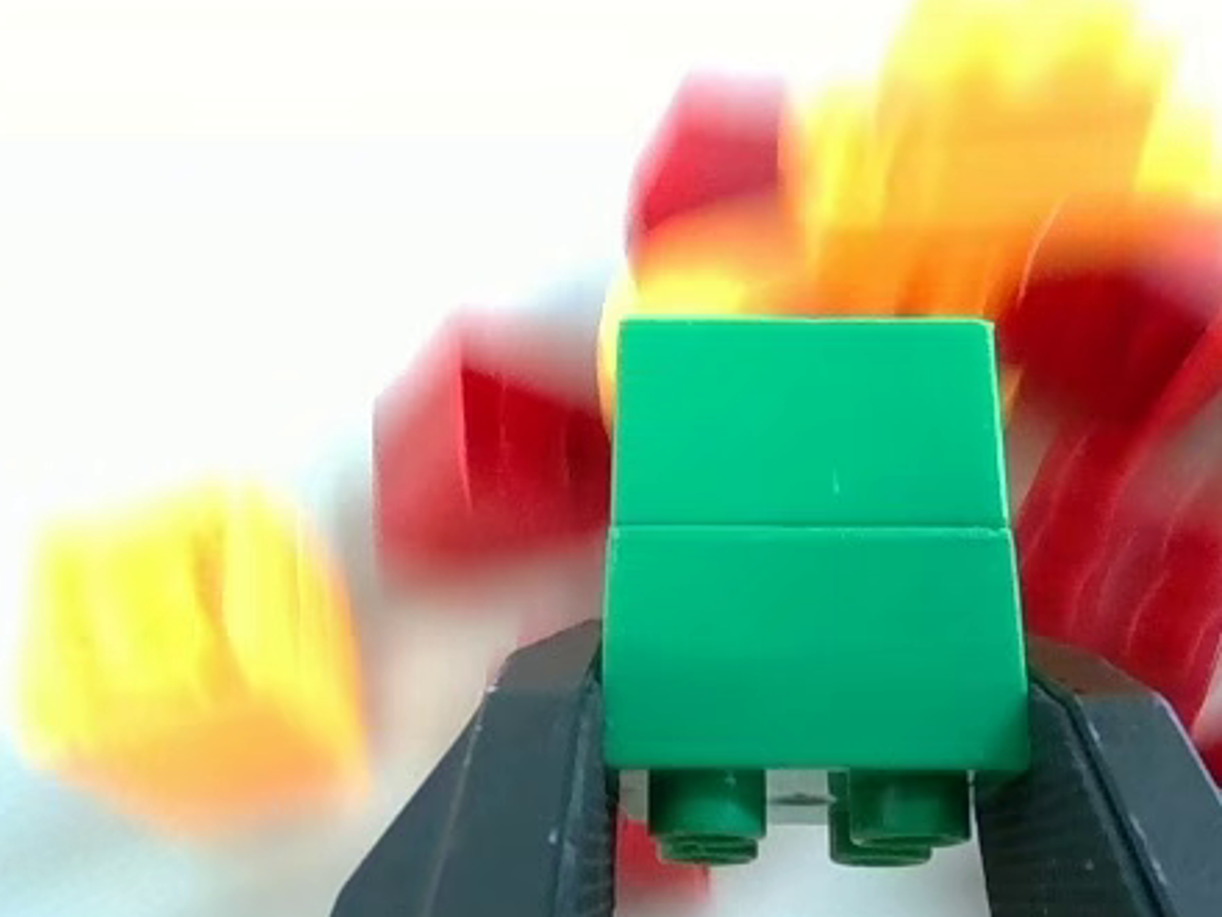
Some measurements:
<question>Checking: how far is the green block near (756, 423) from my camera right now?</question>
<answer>0.091 m</answer>
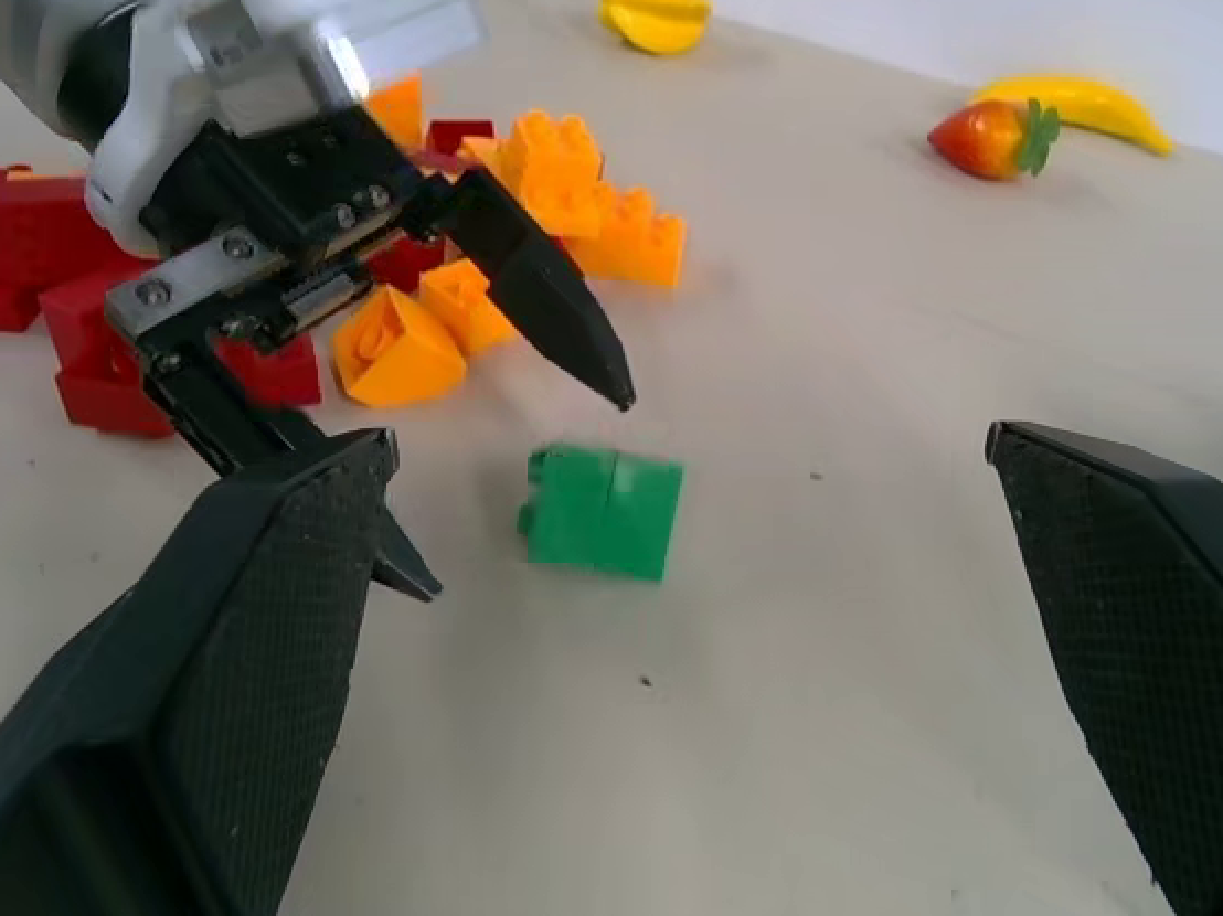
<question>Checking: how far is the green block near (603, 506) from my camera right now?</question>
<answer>0.225 m</answer>
